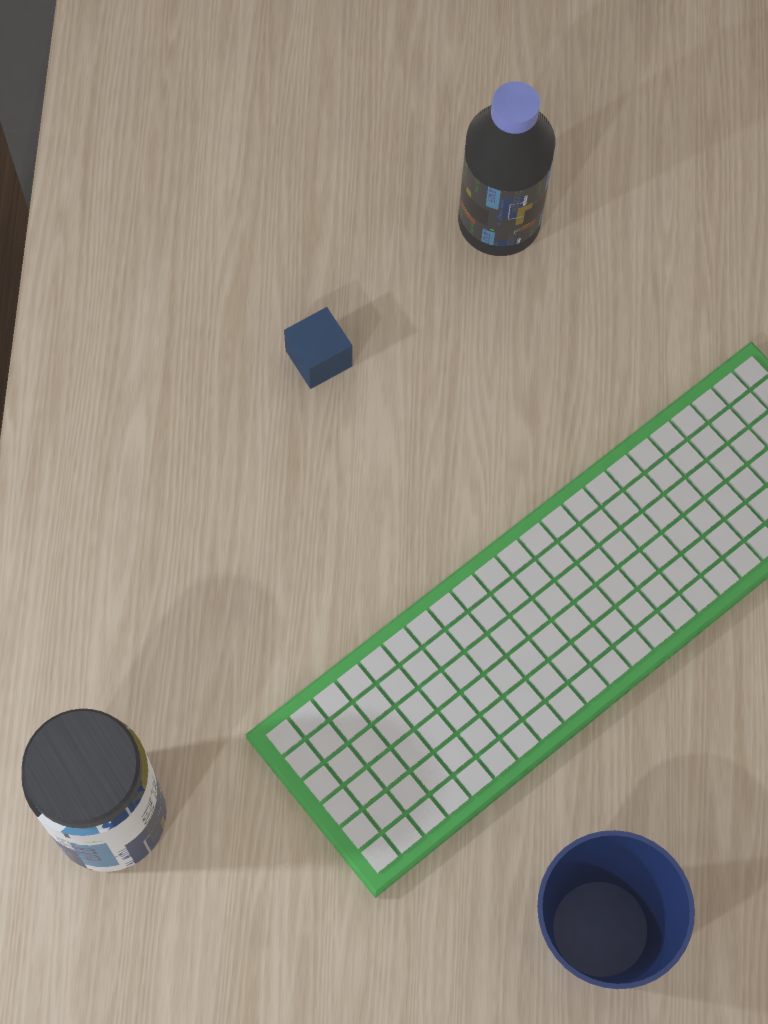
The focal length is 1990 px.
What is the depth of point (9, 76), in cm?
230.9
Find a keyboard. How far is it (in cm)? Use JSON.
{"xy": [534, 633], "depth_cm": 127.5}
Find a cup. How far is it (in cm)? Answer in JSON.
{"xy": [616, 909], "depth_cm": 122.5}
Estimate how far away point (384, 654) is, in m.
1.266
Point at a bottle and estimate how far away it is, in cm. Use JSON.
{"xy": [506, 172], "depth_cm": 128.1}
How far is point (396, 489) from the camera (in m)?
1.323
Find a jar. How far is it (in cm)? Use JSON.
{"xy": [94, 789], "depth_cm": 110.8}
